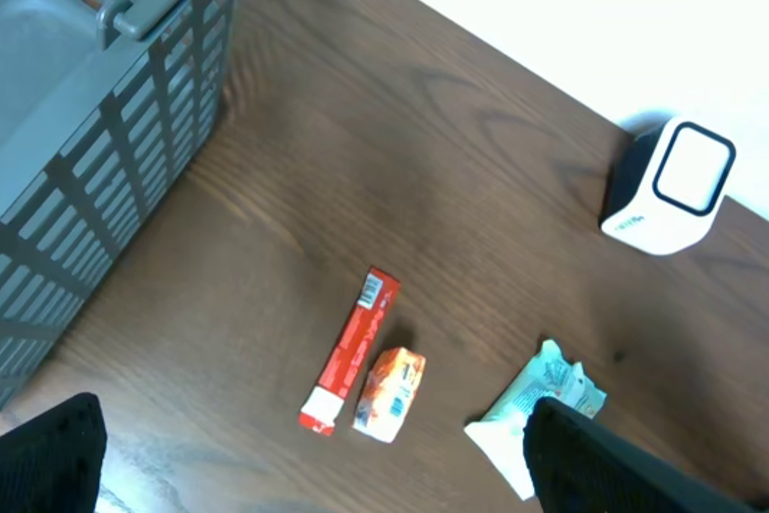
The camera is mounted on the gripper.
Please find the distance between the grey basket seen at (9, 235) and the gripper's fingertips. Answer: About 176 millimeters
